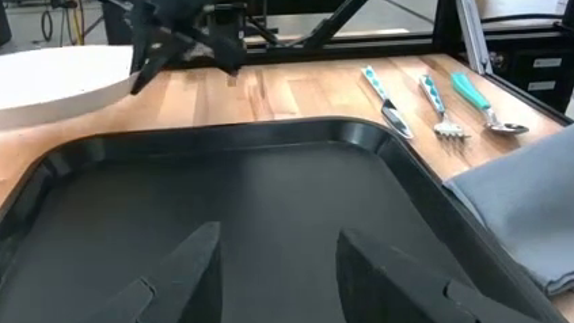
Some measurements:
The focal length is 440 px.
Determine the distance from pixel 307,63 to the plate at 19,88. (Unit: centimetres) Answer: 42.7 cm.
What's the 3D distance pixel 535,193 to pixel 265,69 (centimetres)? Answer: 45.1 cm.
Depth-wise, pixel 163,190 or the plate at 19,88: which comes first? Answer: Pixel 163,190.
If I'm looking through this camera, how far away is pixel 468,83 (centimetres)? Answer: 61.4 cm.
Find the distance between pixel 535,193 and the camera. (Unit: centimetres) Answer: 32.8 cm.
